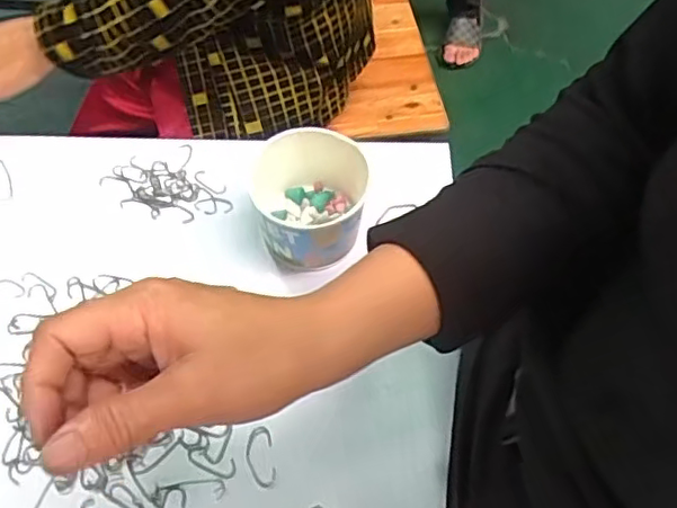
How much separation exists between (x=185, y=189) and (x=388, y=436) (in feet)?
0.894

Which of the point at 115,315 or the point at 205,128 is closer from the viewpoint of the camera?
the point at 115,315

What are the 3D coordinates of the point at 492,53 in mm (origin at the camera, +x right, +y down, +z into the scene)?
(452, -594, 1908)

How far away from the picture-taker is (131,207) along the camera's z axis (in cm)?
55.9

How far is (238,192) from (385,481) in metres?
0.259

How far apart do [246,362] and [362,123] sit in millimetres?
649

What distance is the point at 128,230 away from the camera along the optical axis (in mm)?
546

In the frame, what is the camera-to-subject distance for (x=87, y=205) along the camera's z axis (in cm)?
55.9

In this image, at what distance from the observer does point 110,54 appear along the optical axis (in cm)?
57.0

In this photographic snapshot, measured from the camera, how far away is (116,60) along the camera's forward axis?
0.576 metres

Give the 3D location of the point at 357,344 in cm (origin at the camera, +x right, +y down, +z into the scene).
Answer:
(0.7, 3.7, 28.0)

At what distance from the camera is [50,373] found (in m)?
0.243

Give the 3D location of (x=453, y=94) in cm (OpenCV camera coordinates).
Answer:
(31.6, -44.7, 180.0)

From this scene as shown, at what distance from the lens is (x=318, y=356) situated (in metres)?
0.266

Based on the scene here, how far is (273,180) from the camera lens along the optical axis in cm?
54.4

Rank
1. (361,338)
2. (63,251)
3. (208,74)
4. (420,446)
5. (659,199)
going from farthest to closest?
(208,74)
(63,251)
(420,446)
(361,338)
(659,199)

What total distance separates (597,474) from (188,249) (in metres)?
0.356

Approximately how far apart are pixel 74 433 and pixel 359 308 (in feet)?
0.387

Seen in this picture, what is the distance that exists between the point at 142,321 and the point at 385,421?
0.798ft

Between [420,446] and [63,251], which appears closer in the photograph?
[420,446]

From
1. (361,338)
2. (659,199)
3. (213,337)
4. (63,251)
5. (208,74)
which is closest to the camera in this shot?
(659,199)

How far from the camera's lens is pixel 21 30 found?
56.0 centimetres
